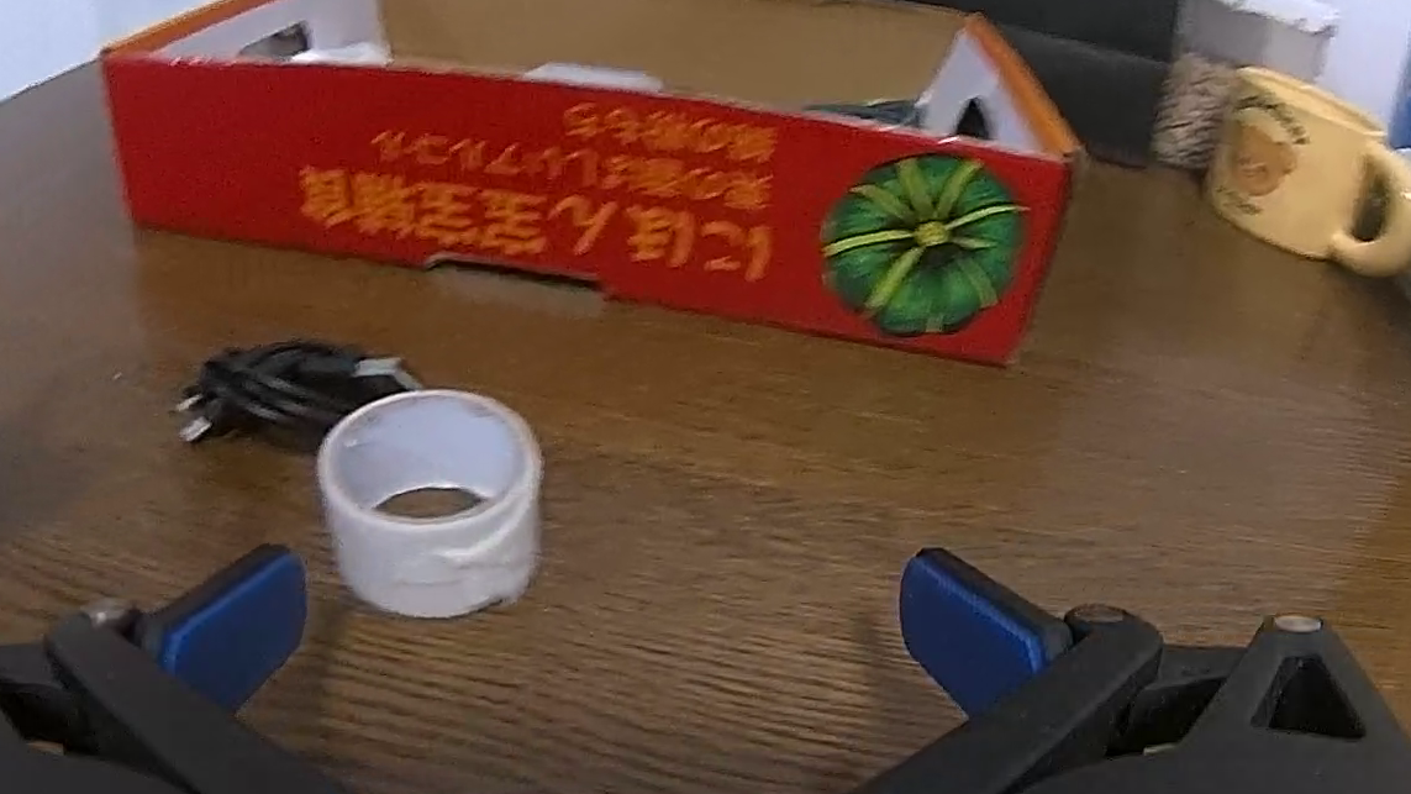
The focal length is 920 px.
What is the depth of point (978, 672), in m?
0.106
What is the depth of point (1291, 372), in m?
0.277
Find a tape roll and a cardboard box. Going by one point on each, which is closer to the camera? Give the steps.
Tape roll: at (463, 564), depth ≈ 17.0 cm
Cardboard box: at (353, 106), depth ≈ 27.2 cm
Compare the depths: 17.0 < 27.2
Closer to the camera: tape roll
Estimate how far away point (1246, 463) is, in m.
0.230
